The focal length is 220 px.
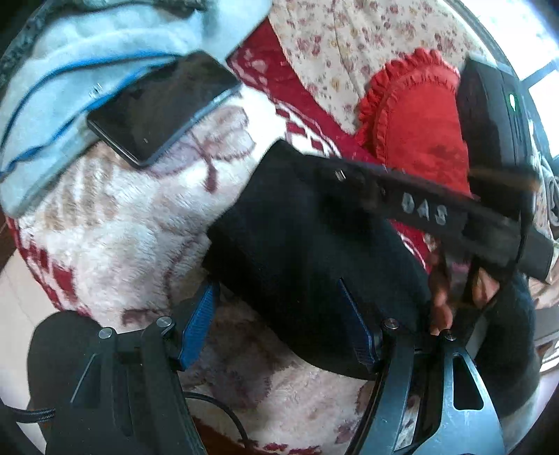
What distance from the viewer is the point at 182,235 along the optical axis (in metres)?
0.126

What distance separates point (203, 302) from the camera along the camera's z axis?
9.4 centimetres

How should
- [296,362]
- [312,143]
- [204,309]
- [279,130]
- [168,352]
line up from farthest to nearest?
[312,143] → [279,130] → [296,362] → [204,309] → [168,352]

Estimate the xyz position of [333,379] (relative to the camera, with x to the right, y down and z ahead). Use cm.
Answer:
(4.8, 12.6, 14.4)

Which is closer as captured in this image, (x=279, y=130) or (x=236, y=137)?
(x=236, y=137)

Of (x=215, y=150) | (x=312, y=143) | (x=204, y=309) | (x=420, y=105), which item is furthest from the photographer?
(x=420, y=105)

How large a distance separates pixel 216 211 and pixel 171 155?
58 mm

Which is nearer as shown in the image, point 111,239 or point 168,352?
point 168,352

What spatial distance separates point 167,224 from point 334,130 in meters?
0.277

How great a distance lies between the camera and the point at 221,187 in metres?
0.146

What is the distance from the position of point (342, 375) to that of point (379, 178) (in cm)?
16.2

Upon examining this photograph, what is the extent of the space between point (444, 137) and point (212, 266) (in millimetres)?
416

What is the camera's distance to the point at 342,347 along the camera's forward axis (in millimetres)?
121

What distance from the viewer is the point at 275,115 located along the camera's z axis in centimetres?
22.7

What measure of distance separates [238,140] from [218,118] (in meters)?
0.033

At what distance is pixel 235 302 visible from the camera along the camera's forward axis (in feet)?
0.428

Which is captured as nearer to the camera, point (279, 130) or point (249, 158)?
point (249, 158)

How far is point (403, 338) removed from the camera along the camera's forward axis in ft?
0.207

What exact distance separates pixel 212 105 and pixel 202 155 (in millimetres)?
64

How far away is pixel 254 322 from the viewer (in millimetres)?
132

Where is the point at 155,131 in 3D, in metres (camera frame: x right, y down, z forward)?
(-0.092, -0.074, 0.133)

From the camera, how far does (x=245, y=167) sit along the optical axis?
164 mm

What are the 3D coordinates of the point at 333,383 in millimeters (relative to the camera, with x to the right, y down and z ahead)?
(47, 129, 143)
